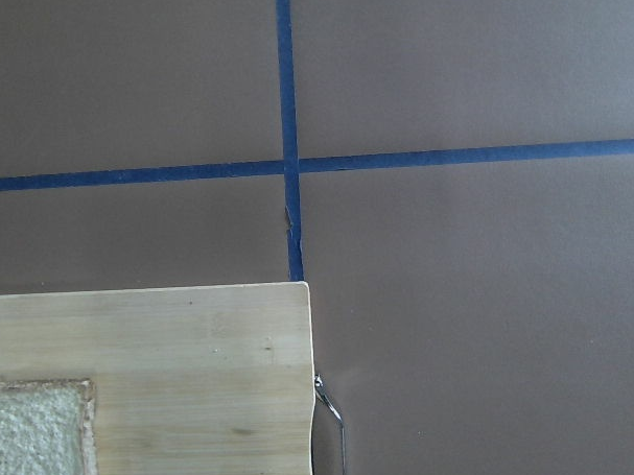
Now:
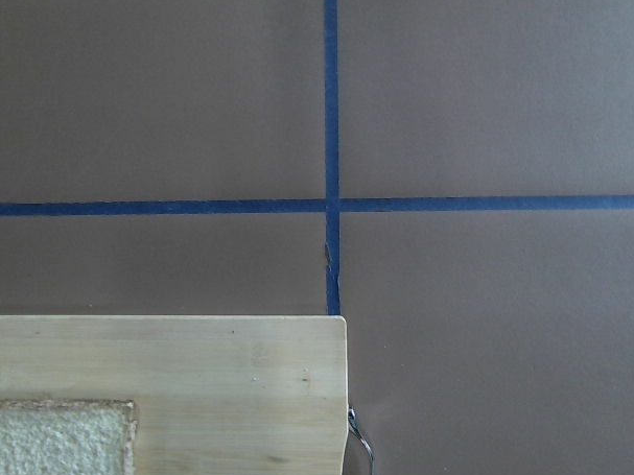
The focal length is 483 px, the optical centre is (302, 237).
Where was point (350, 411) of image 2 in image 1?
[316, 379]
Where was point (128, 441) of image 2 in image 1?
[86, 420]
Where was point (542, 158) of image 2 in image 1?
[510, 105]
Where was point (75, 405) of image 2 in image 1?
[28, 386]
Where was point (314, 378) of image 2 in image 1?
[278, 347]
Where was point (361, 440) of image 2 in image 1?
[330, 407]
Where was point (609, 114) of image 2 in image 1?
[579, 56]
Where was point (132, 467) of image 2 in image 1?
[92, 446]
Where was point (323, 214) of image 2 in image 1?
[281, 176]
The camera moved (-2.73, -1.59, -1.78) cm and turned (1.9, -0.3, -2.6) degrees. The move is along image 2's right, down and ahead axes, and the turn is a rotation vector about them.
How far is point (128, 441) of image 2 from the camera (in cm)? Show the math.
In image 1: (86, 420)
Lens distortion: small
Without the rotation = (86, 420) rotated by (-1.9, 0.3, 2.6) degrees = (78, 428)
Shift in x = 78 - 128 = -50 px
Pixels from centre = 78 - 302 = -224 px
Depth = (focal length · move right - pixels from centre · move ahead) / shift = (483 · (-2.73) - (-224) · (-1.78)) / (-50) = (-1318.59 - 398.72) / (-50) = -1717.31 / (-50) = 34.3 cm
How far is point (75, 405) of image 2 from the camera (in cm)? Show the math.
In image 1: (28, 386)
Lens distortion: small
Without the rotation = (28, 386) rotated by (-1.9, 0.3, 2.6) degrees = (22, 391)
Shift in x = 22 - 75 = -53 px
Pixels from centre = 22 - 302 = -280 px
Depth = (focal length · move right - pixels from centre · move ahead) / shift = (483 · (-2.73) - (-280) · (-1.78)) / (-53) = (-1318.59 - 498.4) / (-53) = -1816.99 / (-53) = 34.3 cm
